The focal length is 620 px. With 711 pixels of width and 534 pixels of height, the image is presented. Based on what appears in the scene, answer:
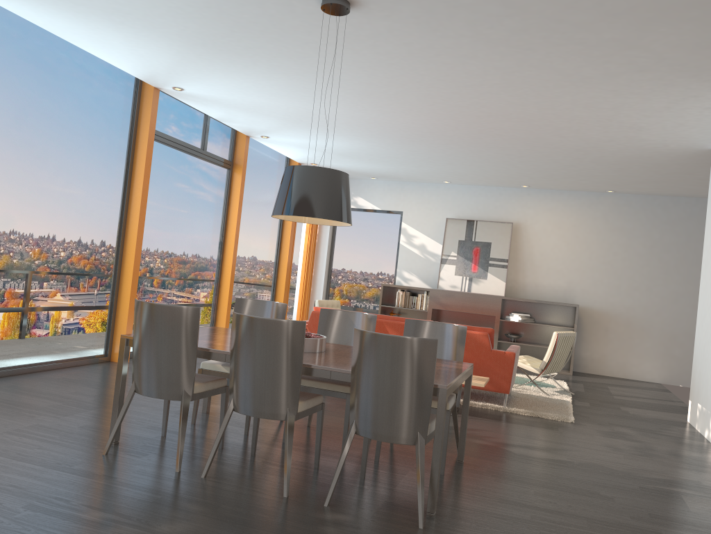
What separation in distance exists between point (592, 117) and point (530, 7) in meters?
2.66

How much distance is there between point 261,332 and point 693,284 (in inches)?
360

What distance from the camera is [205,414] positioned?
502 centimetres

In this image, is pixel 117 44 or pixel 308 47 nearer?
pixel 308 47

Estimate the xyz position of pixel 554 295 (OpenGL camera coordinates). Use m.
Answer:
(3.52, -0.59, -10.89)

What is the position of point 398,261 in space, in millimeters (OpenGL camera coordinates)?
(830, -3, -11783)

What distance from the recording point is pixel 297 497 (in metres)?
3.41

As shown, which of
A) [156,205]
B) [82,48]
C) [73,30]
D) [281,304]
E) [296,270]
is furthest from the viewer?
[296,270]

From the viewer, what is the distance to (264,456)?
4086mm

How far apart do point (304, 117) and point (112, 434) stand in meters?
4.88

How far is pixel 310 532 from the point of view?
2.97 meters

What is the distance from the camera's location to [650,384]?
10064mm

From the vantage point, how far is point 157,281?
7.73 metres

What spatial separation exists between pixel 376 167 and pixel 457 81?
499 cm

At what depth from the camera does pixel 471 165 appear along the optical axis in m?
9.55

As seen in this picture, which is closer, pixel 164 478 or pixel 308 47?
pixel 164 478

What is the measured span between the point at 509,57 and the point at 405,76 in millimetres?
1072

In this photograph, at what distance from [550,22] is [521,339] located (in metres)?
7.42

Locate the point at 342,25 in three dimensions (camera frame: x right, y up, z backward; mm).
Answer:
(-98, 1805, -4712)

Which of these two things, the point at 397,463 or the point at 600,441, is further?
the point at 600,441

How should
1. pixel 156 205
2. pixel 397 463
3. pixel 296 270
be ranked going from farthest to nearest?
pixel 296 270 → pixel 156 205 → pixel 397 463

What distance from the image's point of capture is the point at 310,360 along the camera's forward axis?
3.76 metres

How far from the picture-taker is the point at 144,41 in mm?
5532
